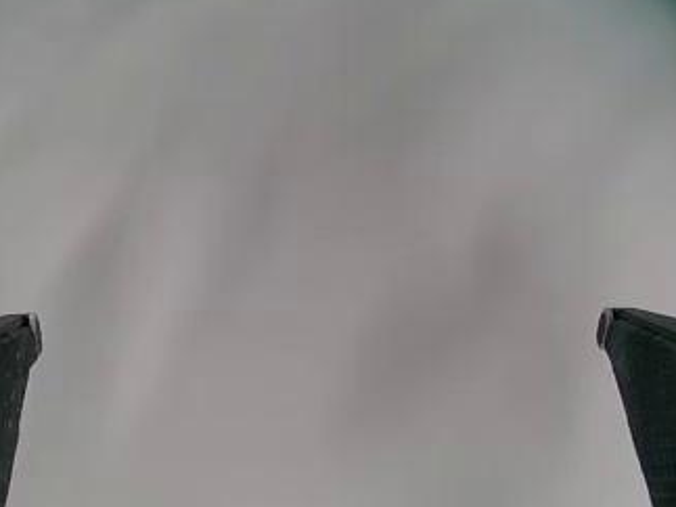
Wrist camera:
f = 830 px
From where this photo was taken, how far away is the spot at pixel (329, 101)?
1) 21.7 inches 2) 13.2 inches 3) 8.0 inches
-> 3) 8.0 inches
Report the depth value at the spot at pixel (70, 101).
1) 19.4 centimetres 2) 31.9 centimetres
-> 1) 19.4 centimetres
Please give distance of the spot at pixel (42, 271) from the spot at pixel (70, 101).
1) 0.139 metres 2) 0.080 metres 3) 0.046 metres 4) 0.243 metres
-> 3) 0.046 metres
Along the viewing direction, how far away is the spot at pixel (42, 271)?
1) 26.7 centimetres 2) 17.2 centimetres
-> 2) 17.2 centimetres
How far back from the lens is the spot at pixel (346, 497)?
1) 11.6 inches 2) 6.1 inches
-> 2) 6.1 inches
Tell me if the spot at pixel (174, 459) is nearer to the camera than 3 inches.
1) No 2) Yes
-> 1) No
